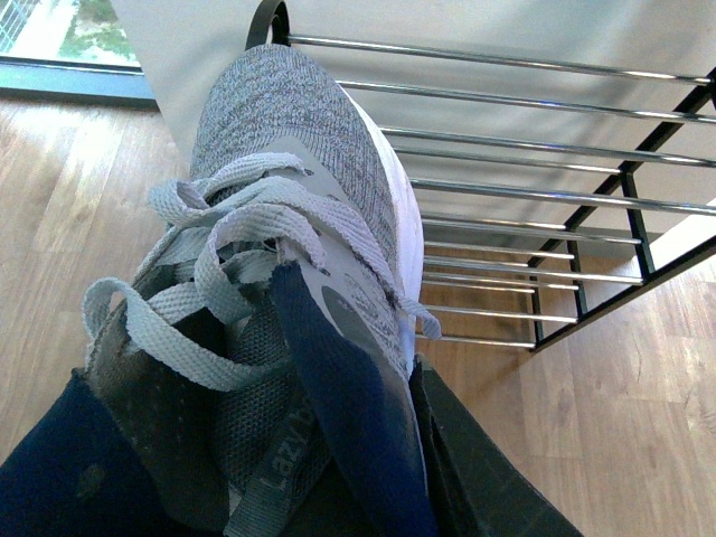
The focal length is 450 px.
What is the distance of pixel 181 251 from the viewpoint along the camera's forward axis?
0.298 feet

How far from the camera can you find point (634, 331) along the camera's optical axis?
32.23 inches

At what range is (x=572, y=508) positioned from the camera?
0.69 metres

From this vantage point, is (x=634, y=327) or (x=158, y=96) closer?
(x=158, y=96)

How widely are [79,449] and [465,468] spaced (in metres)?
0.06

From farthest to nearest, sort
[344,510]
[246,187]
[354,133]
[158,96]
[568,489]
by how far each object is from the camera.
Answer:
1. [568,489]
2. [158,96]
3. [354,133]
4. [246,187]
5. [344,510]

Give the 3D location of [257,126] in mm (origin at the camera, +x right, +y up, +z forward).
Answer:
(-30, 45, 136)

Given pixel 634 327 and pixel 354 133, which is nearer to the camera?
pixel 354 133

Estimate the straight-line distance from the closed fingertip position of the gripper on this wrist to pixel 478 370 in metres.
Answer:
0.72

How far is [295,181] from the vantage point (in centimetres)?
9.6

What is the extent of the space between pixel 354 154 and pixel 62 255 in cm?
86.8

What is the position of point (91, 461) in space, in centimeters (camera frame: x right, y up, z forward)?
(-3.8, -2.6, 6.3)

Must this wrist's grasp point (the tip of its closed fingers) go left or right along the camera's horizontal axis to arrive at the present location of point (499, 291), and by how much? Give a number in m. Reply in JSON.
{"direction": "right", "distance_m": 0.257}

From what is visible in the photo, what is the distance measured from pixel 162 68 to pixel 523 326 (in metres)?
0.69

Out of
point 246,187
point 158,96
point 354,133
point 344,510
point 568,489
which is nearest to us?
point 344,510

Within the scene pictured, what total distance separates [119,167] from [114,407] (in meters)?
0.97

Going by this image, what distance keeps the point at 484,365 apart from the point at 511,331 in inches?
3.19

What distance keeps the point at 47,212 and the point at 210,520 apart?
3.175 ft

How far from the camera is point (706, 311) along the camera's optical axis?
842mm

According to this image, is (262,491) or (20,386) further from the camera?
(20,386)

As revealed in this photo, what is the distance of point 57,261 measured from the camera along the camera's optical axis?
80.7 cm

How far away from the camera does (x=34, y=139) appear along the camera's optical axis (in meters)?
0.92

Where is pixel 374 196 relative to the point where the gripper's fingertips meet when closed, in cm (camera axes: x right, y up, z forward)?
(-0.4, 4.4, 2.7)

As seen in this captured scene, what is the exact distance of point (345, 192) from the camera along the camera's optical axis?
11.6cm

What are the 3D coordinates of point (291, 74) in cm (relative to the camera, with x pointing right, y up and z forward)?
(-2.3, 6.9, 15.4)

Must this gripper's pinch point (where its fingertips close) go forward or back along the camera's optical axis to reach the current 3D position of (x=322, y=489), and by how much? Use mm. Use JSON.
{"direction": "back", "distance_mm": 40}

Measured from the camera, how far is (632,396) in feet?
2.51
